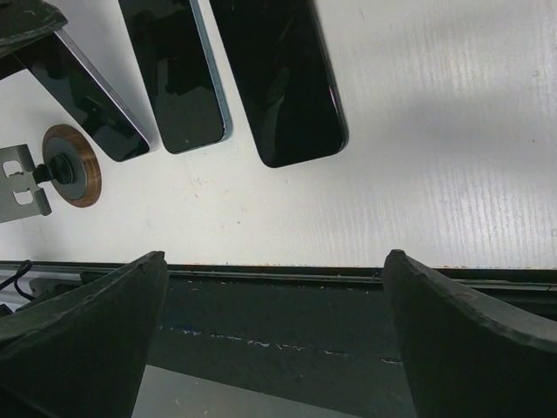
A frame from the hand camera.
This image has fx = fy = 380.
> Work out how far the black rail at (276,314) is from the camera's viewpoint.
13.6 in
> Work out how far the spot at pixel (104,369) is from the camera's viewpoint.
3.8 in
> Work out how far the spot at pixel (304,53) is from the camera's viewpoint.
9.7 in
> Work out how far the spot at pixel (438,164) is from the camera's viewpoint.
9.2 in
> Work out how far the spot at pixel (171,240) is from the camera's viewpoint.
15.1 in
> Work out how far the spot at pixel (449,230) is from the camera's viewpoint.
9.6 in
